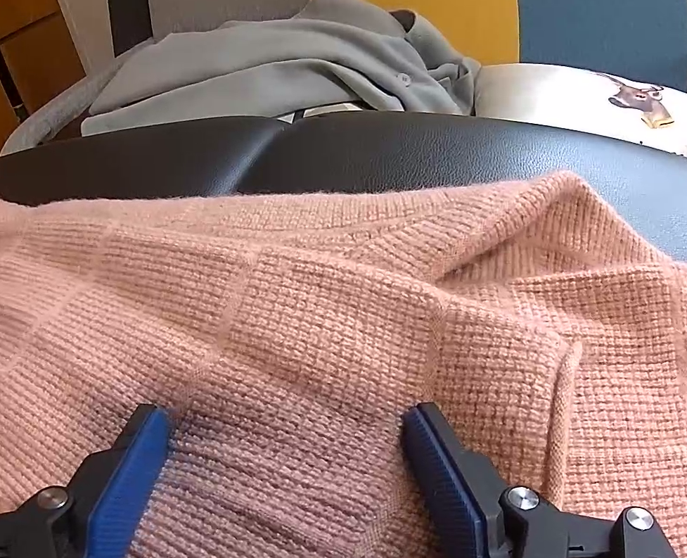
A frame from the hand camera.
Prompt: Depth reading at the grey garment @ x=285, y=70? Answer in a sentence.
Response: The image puts the grey garment @ x=285, y=70 at a depth of 54.3cm.

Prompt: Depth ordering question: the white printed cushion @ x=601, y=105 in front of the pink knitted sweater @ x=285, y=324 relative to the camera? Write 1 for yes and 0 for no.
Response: 0

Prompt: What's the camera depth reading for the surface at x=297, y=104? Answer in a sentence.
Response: The distance from the camera to the surface at x=297, y=104 is 54.1cm.

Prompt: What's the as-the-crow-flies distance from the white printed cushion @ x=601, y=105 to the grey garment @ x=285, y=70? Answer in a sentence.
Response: A string stretched from the white printed cushion @ x=601, y=105 to the grey garment @ x=285, y=70 would measure 42.8cm.

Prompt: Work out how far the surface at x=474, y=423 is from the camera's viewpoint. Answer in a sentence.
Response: From where the picture was taken, the surface at x=474, y=423 is about 11.0cm away.

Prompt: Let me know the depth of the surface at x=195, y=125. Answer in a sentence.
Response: The camera's distance to the surface at x=195, y=125 comes out to 34.1cm.

